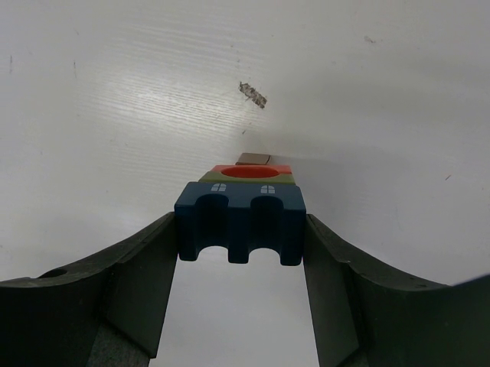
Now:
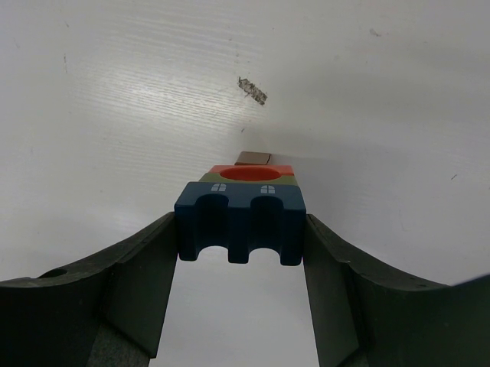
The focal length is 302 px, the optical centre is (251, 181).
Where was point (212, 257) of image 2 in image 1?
[212, 257]
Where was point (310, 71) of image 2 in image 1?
[308, 76]
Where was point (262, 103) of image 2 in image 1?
[262, 107]
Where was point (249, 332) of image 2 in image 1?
[250, 330]
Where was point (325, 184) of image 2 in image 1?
[323, 184]
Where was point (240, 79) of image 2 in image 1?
[241, 83]
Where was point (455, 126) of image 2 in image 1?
[447, 128]
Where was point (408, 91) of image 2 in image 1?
[402, 95]
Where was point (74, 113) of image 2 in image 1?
[82, 116]
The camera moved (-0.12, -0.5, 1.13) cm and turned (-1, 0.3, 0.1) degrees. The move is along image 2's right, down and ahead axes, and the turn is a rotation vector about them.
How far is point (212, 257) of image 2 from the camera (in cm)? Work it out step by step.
Match in image 1: (212, 257)
Lens distortion: small
With the camera's turn undone = (212, 257) rotated by (1, -0.3, -0.1) degrees = (211, 252)
Shift in y = 252 − 257 = -5 px, too small to triangulate
Estimated depth ≈ 31.3 cm
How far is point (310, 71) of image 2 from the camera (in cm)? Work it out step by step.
Match in image 1: (308, 76)
Lens distortion: small
With the camera's turn undone = (308, 76) rotated by (1, -0.3, -0.1) degrees = (307, 70)
Shift in x = 307 − 310 = -3 px, too small to triangulate
Estimated depth ≈ 26.6 cm
